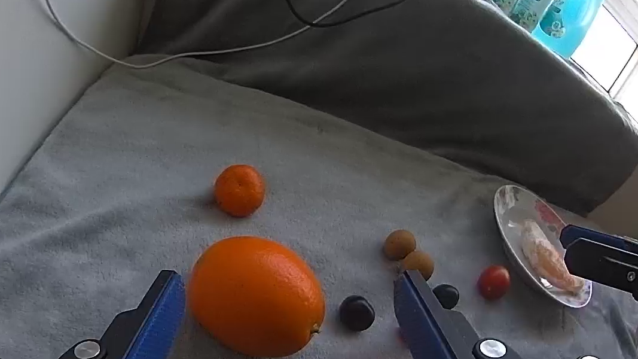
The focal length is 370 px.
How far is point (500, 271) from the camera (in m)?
0.286
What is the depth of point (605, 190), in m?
0.488
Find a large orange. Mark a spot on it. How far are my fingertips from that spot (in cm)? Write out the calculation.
Where the fingertips would meet: at (289, 275), depth ≈ 13.1 cm
Large orange: at (255, 295), depth ≈ 16.6 cm
Forward = object depth - fingertip depth = 16.6 - 13.1 = 3.5 cm
Right of the fingertips ≈ -1.6 cm
Down from the fingertips ≈ 2.0 cm
Total distance = √(forward² + right² + down²) = √(3.5² + (-1.6)² + 2.0²) = 4.3 cm
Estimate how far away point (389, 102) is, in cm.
42.8
